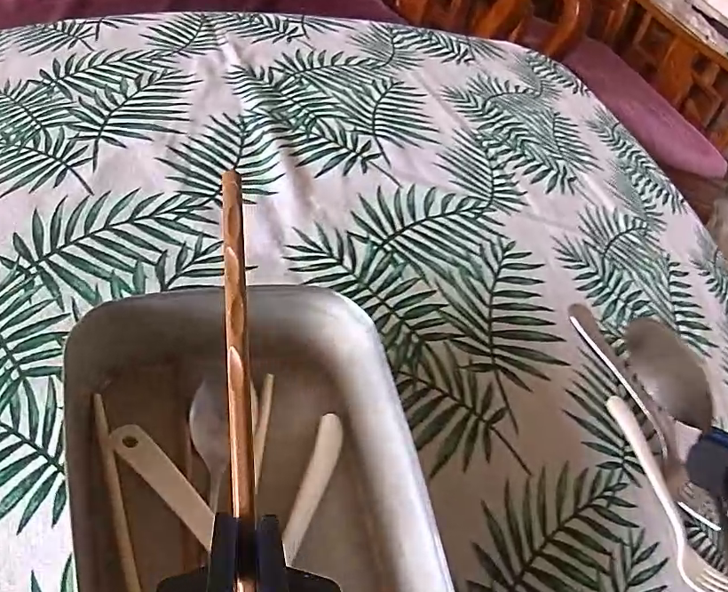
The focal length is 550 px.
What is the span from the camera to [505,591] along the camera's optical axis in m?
0.222

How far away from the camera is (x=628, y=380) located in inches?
13.22

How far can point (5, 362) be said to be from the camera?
21.6 centimetres

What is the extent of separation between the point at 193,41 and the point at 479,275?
1.097 ft

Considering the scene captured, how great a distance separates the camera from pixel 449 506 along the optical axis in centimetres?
24.1

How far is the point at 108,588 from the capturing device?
16.2 centimetres

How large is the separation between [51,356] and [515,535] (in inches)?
9.45

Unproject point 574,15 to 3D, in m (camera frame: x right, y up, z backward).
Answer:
(0.347, 0.445, -0.735)

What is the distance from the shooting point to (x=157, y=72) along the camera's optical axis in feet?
1.335

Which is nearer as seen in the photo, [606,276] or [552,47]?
[606,276]

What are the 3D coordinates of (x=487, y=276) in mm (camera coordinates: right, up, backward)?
(81, 14, -350)

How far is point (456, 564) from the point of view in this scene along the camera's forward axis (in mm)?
224

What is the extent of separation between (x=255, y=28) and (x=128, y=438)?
1.454ft

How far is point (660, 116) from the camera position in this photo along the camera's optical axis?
1.053 meters

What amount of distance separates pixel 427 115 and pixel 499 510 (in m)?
0.340

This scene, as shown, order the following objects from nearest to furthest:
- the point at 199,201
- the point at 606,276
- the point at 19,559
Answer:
the point at 19,559, the point at 199,201, the point at 606,276

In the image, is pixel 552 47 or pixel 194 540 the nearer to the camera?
pixel 194 540

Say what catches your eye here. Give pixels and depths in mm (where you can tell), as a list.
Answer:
- wooden chopstick (237, 360)
- white plastic fork (661, 493): 281 mm
- metal spoon (670, 373): 191 mm
- grey metal tray (413, 467): 188 mm
